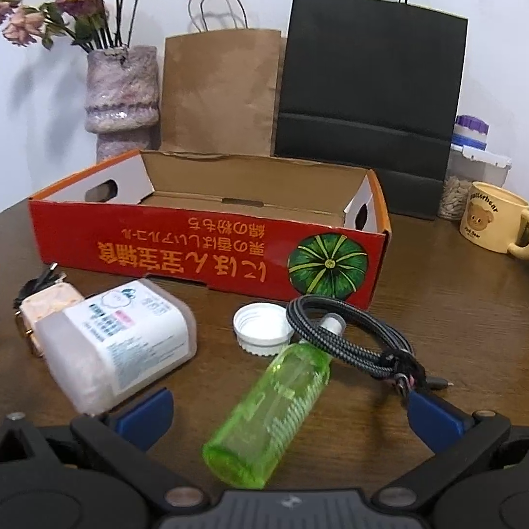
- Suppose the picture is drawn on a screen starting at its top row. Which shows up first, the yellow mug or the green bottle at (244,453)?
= the yellow mug
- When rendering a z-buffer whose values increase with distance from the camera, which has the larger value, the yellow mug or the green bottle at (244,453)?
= the yellow mug
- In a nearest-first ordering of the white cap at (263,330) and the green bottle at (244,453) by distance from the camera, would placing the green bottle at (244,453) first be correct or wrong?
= correct
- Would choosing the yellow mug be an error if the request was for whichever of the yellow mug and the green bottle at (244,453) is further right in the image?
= no
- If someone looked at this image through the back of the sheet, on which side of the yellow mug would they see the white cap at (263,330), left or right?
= right
